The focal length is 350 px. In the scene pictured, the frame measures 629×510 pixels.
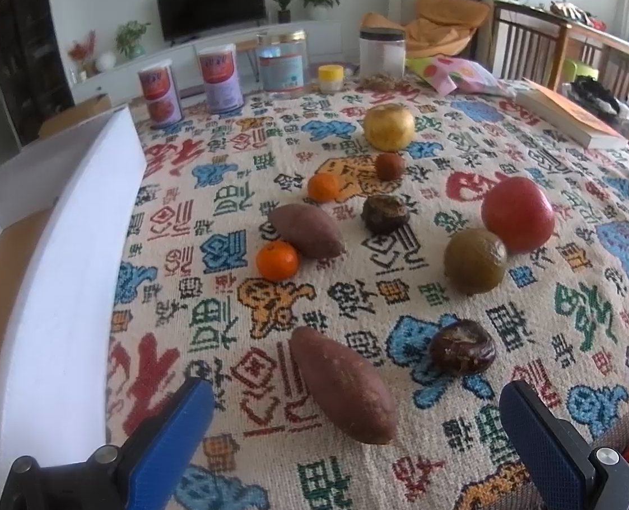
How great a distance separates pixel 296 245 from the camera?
277 mm

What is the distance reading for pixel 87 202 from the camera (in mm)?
258

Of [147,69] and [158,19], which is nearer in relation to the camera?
[147,69]

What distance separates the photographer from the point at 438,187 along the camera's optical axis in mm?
353

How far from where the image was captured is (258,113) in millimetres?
542

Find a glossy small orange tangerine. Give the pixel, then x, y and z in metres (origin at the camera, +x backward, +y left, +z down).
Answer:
(276, 260), at (-0.264, 0.029, 0.004)

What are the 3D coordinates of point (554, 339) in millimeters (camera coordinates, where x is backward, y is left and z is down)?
(-208, -179, 61)

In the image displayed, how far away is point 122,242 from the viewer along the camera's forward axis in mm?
327

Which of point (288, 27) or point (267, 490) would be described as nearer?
point (267, 490)

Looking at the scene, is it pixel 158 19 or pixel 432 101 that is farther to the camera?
pixel 158 19

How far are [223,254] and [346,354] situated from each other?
0.547 ft

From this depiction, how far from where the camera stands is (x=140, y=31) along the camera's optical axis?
2.162m

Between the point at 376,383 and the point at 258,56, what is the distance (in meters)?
0.585

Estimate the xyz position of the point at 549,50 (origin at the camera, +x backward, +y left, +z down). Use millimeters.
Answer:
(-1461, -1357, -1299)

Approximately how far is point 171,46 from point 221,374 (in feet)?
10.068

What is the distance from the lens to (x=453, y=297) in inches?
9.76

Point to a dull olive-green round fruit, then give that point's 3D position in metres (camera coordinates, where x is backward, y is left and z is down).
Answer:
[474,260], at (-0.224, -0.112, 0.003)

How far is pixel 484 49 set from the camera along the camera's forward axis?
6.574ft

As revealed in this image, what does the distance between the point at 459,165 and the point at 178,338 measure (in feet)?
1.149
